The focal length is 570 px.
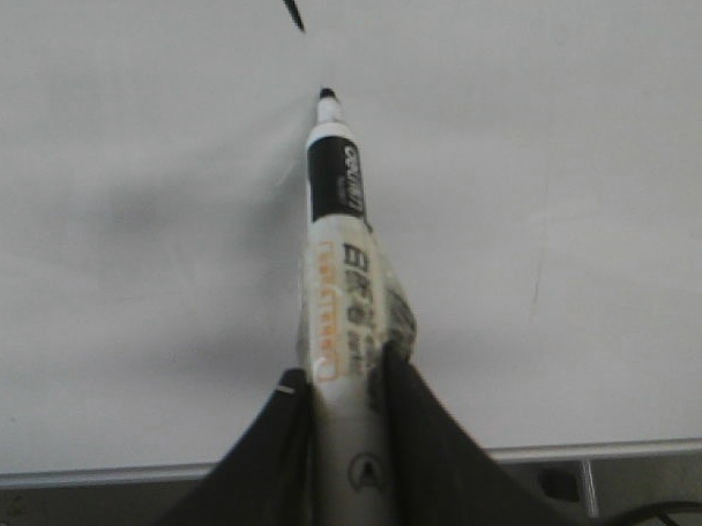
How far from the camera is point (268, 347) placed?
0.272m

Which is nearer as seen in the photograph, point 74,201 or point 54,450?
point 74,201

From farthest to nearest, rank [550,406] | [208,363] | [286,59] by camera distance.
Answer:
[550,406] → [208,363] → [286,59]

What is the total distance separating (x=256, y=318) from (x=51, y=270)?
0.281 feet

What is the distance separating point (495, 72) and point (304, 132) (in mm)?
63

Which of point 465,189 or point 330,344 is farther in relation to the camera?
point 465,189

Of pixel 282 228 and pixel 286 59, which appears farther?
pixel 282 228

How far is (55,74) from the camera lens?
0.169 meters

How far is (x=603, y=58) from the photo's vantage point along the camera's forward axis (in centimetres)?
17.4

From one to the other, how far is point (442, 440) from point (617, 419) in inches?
11.59

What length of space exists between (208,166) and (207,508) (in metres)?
0.145

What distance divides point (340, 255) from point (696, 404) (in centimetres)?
28.9

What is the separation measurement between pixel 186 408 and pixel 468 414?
0.156 metres

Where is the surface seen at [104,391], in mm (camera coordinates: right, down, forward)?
(-126, 66, 293)

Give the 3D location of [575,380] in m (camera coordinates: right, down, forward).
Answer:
(0.117, 0.061, 0.302)

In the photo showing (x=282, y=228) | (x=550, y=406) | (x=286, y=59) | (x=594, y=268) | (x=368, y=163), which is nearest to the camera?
(x=286, y=59)

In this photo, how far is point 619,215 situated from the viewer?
0.220 metres

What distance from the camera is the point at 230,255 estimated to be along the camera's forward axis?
0.226 meters

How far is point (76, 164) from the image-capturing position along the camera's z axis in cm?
19.2

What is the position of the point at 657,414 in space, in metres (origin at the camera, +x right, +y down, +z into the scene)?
(0.175, 0.087, 0.332)

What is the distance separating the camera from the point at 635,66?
0.176 meters

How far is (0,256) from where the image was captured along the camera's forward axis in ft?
0.726

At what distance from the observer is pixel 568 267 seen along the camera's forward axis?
9.44 inches
